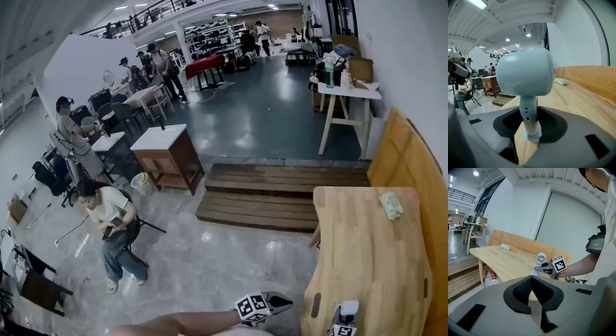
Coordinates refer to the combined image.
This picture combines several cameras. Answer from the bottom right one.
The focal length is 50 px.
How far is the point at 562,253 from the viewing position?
0.875 metres

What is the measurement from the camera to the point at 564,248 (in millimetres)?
1063

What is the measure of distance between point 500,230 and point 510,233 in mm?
408

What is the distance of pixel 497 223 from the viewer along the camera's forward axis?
1.163 metres

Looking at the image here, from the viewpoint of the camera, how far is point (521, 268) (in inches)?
16.35

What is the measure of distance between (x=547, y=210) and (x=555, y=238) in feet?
2.570

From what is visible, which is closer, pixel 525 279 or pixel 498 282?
pixel 525 279

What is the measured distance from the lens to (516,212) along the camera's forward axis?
0.988 meters

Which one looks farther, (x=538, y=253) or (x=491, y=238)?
(x=491, y=238)

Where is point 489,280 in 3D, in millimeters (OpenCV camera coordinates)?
(-506, 349, 432)

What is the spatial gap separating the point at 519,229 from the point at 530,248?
19.53 inches

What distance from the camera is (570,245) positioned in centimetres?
101.2

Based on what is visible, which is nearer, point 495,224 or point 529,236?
point 529,236

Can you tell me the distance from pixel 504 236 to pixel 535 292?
1.267 m

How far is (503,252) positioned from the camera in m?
0.599

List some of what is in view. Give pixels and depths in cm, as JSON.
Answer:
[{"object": "fan", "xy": [541, 258], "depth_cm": 30.0}]

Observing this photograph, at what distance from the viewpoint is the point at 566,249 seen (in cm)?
104.9

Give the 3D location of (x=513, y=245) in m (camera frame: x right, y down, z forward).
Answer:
(-0.400, -0.156, 1.042)
